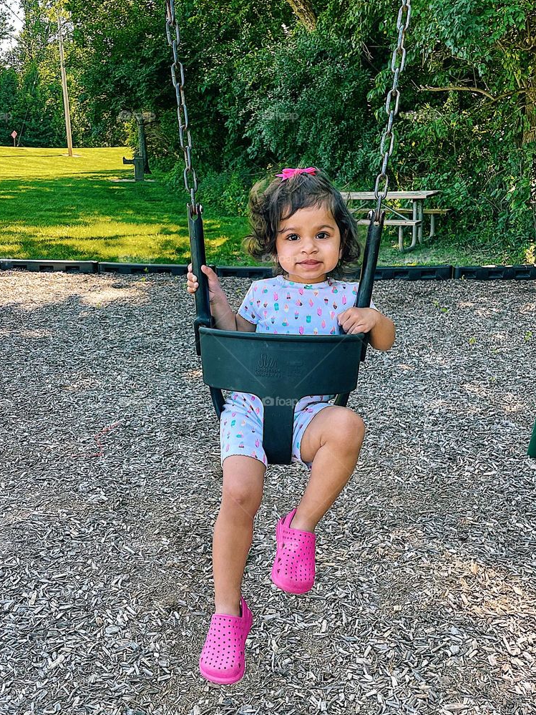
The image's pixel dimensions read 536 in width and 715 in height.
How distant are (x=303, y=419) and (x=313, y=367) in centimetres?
22

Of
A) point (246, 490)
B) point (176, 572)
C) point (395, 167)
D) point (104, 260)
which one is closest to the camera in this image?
point (246, 490)

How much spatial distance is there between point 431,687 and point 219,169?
11055 mm

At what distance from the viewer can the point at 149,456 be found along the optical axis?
9.52 ft

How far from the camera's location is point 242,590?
2.05 meters

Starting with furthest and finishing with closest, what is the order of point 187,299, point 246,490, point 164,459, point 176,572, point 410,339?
point 187,299, point 410,339, point 164,459, point 176,572, point 246,490

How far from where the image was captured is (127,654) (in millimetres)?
1773

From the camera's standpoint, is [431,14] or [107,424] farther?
[431,14]

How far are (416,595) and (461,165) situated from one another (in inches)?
264

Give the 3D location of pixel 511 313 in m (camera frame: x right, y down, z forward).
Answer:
(1.74, -0.32, 5.07)

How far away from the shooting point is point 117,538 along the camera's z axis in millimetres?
2296

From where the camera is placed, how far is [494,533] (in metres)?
2.31

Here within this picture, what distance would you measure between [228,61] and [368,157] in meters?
3.32

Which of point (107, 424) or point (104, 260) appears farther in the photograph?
point (104, 260)

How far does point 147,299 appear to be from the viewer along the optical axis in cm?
561

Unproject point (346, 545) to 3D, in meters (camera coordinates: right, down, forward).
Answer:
(0.25, 0.60, 2.26)

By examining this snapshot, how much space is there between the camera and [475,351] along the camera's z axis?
13.9 feet

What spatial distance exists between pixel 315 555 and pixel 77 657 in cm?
75

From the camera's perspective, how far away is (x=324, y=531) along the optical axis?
2.35 m

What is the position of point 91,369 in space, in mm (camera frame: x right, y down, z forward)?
(-988, 68, 3978)

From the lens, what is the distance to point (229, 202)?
10.4 meters

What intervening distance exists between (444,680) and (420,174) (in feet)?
24.5

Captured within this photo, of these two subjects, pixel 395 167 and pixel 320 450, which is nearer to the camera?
pixel 320 450
